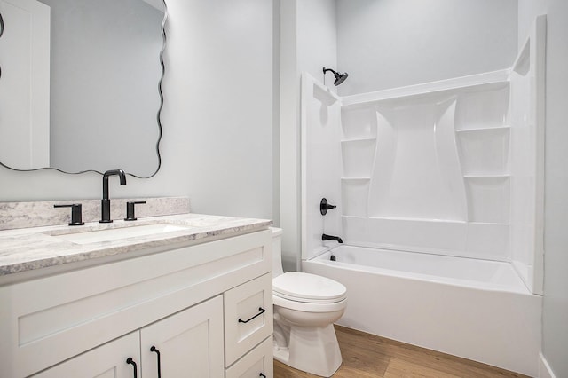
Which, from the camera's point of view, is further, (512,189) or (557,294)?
(512,189)

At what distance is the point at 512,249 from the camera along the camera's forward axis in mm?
2219

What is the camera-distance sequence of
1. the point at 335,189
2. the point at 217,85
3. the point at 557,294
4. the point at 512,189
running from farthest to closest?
1. the point at 335,189
2. the point at 512,189
3. the point at 217,85
4. the point at 557,294

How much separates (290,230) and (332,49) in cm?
201

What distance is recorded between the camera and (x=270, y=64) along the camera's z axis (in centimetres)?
223

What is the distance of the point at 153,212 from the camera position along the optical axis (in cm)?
139

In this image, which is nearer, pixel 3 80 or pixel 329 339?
pixel 3 80

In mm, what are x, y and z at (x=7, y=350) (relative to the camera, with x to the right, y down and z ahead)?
(-509, 298, 518)

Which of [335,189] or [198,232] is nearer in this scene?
[198,232]

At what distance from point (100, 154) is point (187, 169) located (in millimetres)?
448

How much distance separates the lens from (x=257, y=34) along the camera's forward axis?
6.99ft

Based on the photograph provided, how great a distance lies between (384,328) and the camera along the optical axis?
2.01 metres

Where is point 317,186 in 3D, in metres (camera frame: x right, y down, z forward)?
(0.30, -0.02, 2.51)

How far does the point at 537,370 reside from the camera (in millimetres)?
1573

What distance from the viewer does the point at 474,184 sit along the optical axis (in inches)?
96.6

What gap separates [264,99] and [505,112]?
6.53 ft

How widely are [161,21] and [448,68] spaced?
8.00ft

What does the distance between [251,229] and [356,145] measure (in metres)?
2.11

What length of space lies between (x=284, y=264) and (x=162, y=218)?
4.24 ft

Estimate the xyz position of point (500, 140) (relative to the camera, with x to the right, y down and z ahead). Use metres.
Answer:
(1.81, -0.40, 2.36)

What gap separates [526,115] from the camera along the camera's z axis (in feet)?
5.90

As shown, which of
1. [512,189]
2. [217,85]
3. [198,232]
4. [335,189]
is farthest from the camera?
[335,189]

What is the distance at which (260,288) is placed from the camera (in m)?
1.18
